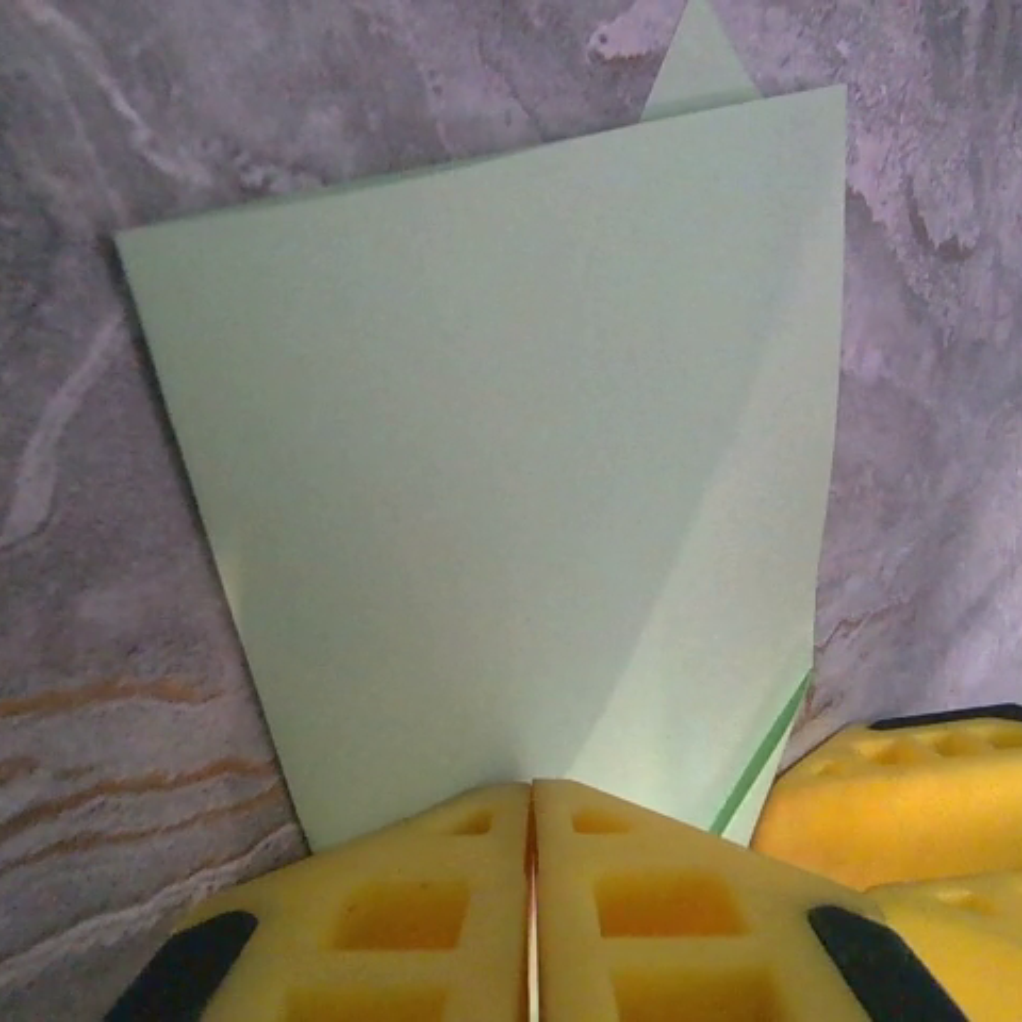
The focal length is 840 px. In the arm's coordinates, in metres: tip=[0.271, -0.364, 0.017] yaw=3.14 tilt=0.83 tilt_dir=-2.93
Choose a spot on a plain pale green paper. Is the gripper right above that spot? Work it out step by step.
Plain pale green paper: pixel (501, 409)
Spot straight below the gripper: (509, 816)
Gap right in the picture ≈ -0.003 m
Gap up in the picture ≈ 0.048 m
Picture right, in the arm's axes = (cos(yaw), sin(yaw)) = (cos(3.14), sin(3.14)) = (-1.000, 0.002)
Picture up, in the arm's axes = (-sin(yaw), cos(yaw)) = (-0.002, -1.000)
Move = gap right × picture right + gap up × picture up = -0.003 × (-1.000, 0.002) + 0.048 × (-0.002, -1.000) = (0.003, -0.048) m
Target = tip + move = (0.271, -0.364) + (0.003, -0.048) = (0.274, -0.412) m
Length of the move = √(0.003² + (-0.048)²) = 0.048 m
Lined up (within 0.02 m)? 0.048 ≥ 0.02, so no
